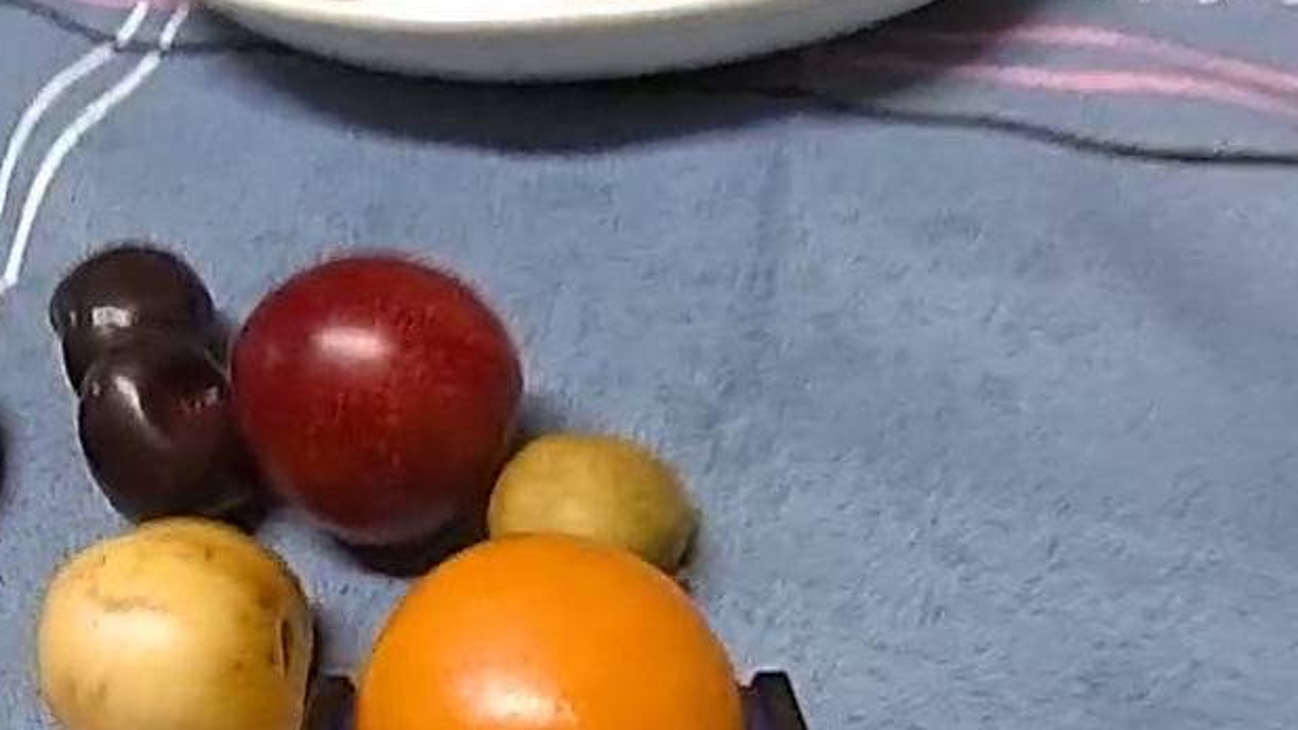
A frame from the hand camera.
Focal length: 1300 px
Sliding the small yellow-green fruit at 594,495 over to the pale yellow fruit at 177,661 would move it in the image in this vertical direction: down.
The small yellow-green fruit at 594,495, when compared with the pale yellow fruit at 177,661 in the photo, sits on the right.
Sliding the pale yellow fruit at 177,661 over to the big red plum would move it in the image in this vertical direction: up.
Moving the pale yellow fruit at 177,661 over to the big red plum requires a horizontal shift in the frame to the right.
